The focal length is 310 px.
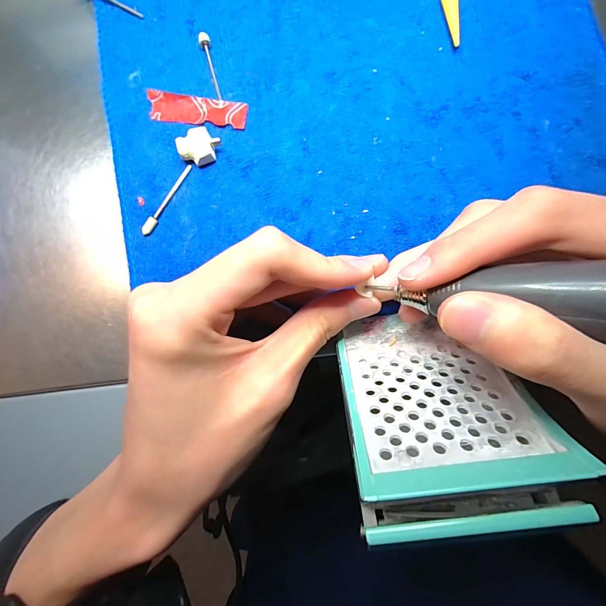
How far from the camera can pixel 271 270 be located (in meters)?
0.111

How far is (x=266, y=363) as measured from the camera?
0.132 metres

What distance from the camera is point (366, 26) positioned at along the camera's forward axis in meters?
0.184

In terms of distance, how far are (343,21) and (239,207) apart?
4.96 inches

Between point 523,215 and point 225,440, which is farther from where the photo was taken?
point 225,440

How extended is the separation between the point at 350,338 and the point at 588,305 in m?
0.097

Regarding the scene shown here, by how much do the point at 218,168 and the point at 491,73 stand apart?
16.3 centimetres

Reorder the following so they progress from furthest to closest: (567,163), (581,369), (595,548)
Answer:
1. (595,548)
2. (567,163)
3. (581,369)

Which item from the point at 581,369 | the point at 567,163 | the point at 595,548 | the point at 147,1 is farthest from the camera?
the point at 595,548

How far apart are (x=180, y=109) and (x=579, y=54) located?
22.5 cm

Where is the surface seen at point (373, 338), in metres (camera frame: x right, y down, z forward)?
(0.037, 0.018, 0.165)

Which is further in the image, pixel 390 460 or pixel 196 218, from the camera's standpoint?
pixel 196 218

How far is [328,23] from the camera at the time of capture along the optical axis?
7.32 inches

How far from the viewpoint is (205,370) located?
4.56 inches

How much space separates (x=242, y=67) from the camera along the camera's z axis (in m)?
0.189

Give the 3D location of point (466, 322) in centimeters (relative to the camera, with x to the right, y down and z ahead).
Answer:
(5.3, 0.6, 10.1)

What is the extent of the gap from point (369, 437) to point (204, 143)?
172 millimetres

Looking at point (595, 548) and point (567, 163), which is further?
point (595, 548)

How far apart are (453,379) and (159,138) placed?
210 millimetres

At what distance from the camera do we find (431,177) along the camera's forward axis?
0.174 meters

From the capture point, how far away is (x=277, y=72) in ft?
0.603

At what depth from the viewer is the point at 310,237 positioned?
177 millimetres

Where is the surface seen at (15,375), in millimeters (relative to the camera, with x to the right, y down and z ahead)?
(-177, 45, 193)
